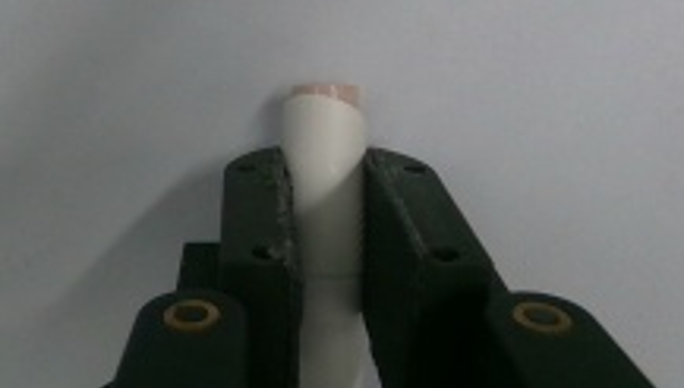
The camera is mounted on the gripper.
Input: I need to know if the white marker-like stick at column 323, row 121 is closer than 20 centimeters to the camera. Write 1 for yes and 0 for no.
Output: 1
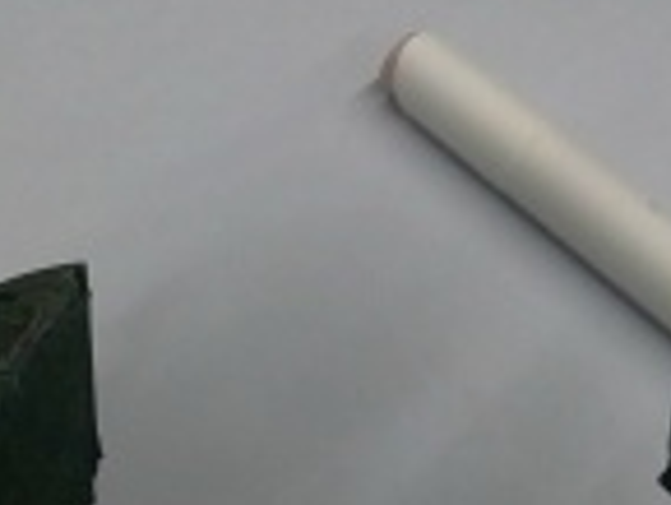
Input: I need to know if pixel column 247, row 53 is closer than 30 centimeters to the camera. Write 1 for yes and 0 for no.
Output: 1
